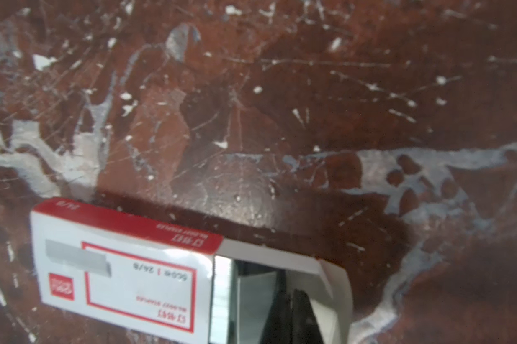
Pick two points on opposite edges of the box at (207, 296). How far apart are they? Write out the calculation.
Actual size ≈ 11.8 cm
Edge pixels: (33, 254), (347, 331)
Size in pixels = √((347 - 33)² + (331 - 254)²) = 323 px
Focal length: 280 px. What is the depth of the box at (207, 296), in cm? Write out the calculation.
Depth = focal length · actual size / size in pixels = 280 · 11.8 / 323 = 10.2 cm
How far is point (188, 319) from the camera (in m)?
0.101
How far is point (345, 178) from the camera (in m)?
0.089
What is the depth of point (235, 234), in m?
0.101
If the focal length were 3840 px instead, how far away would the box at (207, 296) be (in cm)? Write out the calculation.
Depth = focal length · actual size / size in pixels = 3840 · 11.8 / 323 = 140.3 cm
